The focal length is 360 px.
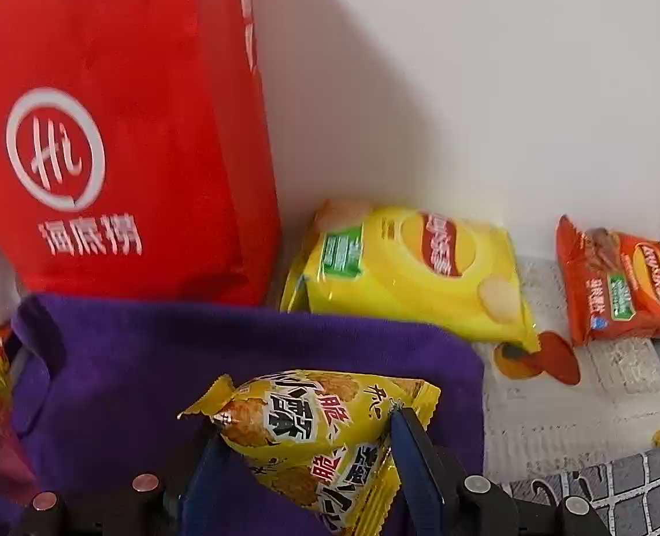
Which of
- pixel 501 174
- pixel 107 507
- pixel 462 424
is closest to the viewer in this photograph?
pixel 107 507

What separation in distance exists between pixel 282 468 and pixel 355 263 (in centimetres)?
15.8

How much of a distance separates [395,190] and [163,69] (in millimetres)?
214

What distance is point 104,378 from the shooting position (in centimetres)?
20.9

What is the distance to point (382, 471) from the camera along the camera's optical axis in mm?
106

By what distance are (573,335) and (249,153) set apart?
0.937 ft

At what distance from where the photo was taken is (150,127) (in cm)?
14.9

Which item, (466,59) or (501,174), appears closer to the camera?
(466,59)

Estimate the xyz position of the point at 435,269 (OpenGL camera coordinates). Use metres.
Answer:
(0.074, 0.000, -0.243)

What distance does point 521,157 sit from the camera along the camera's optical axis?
0.27 metres

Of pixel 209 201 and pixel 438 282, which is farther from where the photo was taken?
pixel 438 282

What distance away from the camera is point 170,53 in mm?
123

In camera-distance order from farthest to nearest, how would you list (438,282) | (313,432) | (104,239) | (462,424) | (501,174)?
(501,174) → (438,282) → (104,239) → (462,424) → (313,432)

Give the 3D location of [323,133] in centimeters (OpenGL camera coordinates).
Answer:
(-0.4, 10.6, -26.6)

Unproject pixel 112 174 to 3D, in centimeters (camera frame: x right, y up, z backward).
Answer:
(-11.9, 5.7, -16.7)

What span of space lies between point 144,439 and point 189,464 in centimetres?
14.2

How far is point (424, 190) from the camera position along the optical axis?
0.975 ft

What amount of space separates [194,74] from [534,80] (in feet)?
0.79

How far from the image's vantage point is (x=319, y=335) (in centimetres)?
21.5

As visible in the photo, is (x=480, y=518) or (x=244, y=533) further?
(x=244, y=533)

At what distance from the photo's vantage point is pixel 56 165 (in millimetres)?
161

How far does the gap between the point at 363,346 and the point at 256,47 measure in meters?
0.22

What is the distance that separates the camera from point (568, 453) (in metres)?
0.17
